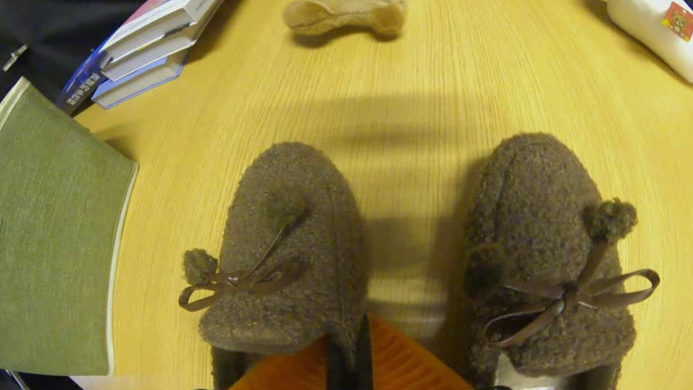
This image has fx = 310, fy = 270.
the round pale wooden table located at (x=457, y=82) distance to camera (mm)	208
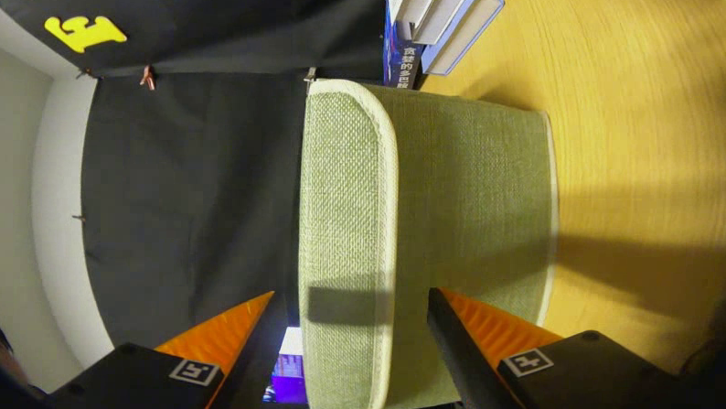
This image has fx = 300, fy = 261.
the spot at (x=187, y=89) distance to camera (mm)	1010
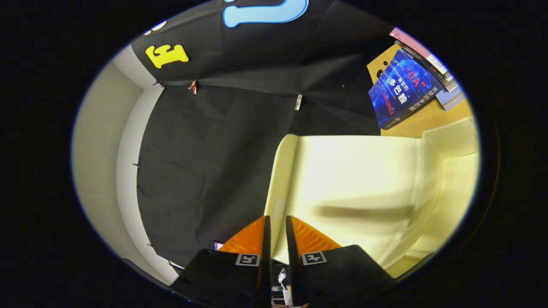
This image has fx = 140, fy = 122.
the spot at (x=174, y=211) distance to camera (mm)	688
